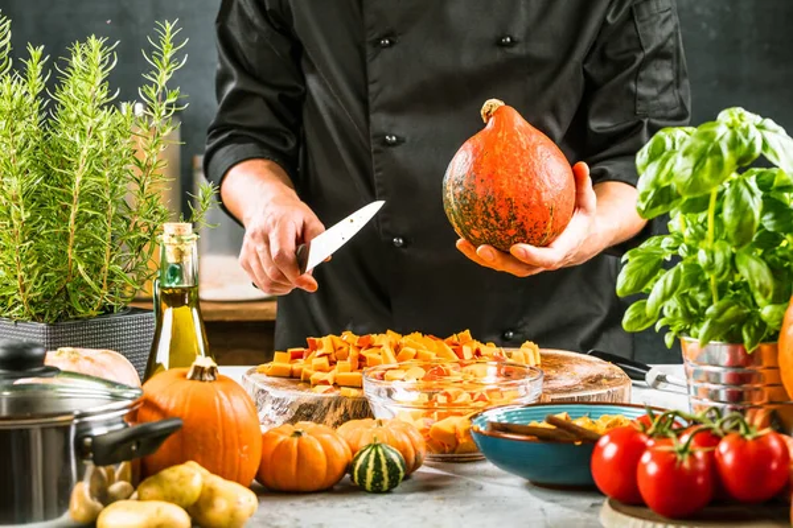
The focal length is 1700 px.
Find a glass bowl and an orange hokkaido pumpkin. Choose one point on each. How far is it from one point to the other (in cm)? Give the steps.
Glass bowl: at (448, 397), depth ≈ 199.4 cm
Orange hokkaido pumpkin: at (508, 184), depth ≈ 211.2 cm
Difference in the image plane ≈ 26.8 cm
Depth difference = 211.2 - 199.4 = 11.8 cm
Total distance = sqrt(difference in the image plane^2 + depth difference^2) = sqrt(26.8^2 + 11.8^2) = 29.3 cm
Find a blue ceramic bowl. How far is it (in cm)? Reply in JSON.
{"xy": [542, 452], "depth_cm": 178.2}
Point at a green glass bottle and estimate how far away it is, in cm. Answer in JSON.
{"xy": [177, 302], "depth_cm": 195.2}
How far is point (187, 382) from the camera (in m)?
1.787
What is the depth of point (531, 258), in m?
2.156
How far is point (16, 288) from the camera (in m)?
2.096
